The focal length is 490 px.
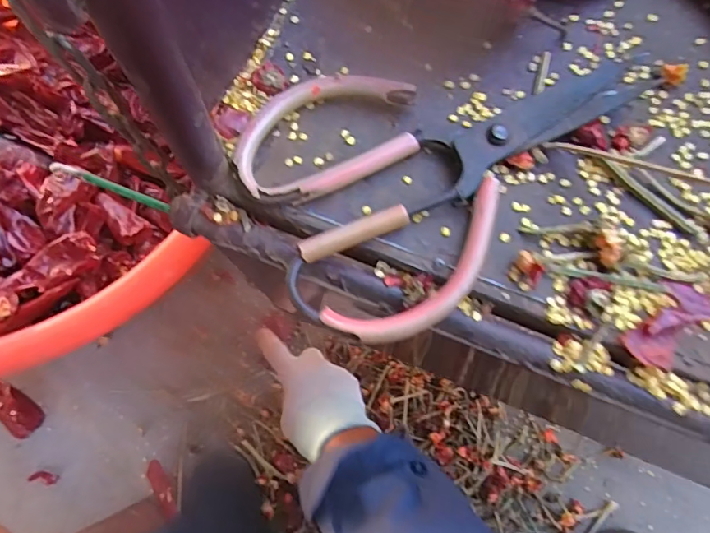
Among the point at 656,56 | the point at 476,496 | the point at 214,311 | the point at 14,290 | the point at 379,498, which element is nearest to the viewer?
the point at 656,56

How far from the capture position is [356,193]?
0.225m

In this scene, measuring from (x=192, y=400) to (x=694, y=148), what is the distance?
0.563 meters

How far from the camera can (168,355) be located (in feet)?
2.037

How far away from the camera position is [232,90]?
0.234 metres

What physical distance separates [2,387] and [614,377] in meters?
0.660

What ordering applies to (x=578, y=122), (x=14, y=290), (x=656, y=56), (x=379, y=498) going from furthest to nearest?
(x=14, y=290) → (x=379, y=498) → (x=656, y=56) → (x=578, y=122)

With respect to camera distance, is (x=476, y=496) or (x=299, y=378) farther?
(x=476, y=496)

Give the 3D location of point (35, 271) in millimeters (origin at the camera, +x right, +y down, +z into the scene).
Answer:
(-284, 4, 436)

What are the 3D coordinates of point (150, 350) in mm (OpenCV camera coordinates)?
(-259, 107, 622)

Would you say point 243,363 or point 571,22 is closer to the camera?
point 571,22

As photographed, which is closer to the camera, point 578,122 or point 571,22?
point 578,122

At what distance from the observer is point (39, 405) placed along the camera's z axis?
0.594 meters

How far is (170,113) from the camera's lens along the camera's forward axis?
17.0 centimetres

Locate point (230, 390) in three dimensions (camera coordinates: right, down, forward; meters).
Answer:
(-0.154, 0.152, 0.606)

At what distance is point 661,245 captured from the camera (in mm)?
222

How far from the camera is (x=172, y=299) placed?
2.069 ft

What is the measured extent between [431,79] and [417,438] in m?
0.440

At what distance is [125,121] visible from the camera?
183mm

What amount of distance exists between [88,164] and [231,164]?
1.151ft

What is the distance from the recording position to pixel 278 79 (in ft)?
0.775

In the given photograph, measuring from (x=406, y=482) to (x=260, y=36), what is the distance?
298 mm
